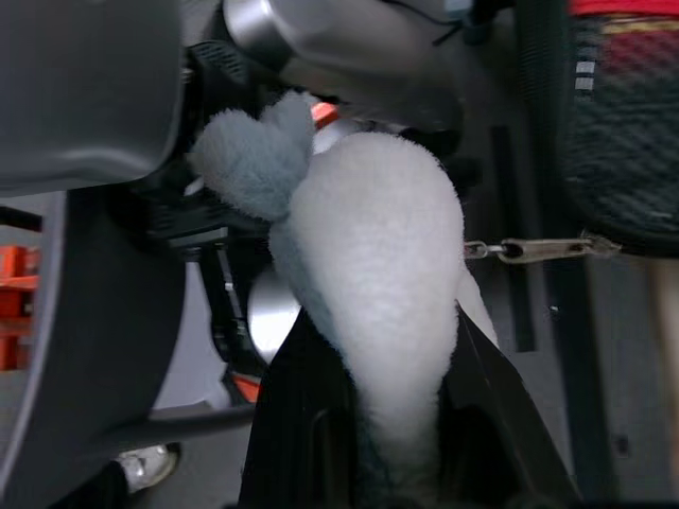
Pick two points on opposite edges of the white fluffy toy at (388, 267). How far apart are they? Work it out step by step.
Physical size: about 3.1 cm
Edges: (311, 317), (462, 222)
Size in the image = sqrt((462 - 311)^2 + (317 - 222)^2) = 178 px
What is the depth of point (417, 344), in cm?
6.3
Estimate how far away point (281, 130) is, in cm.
7.1
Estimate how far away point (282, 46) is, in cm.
27.3
